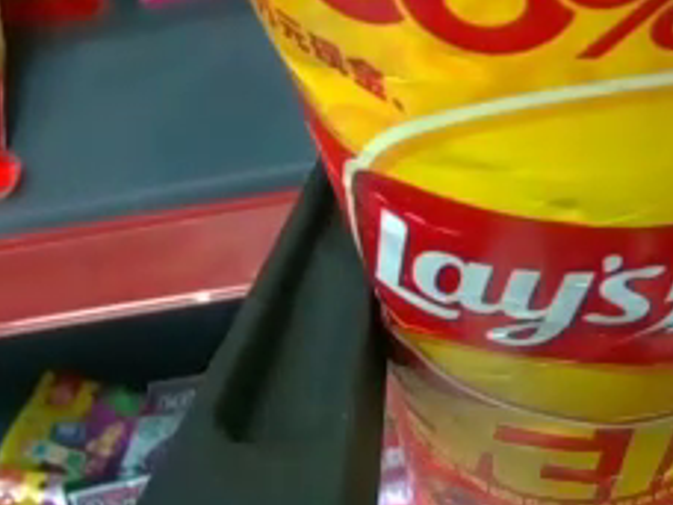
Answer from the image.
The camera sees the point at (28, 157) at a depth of 44.4cm.
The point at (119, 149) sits 43.0cm from the camera.
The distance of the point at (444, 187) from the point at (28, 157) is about 40.3cm.
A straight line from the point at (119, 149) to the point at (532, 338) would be 37.0cm long.
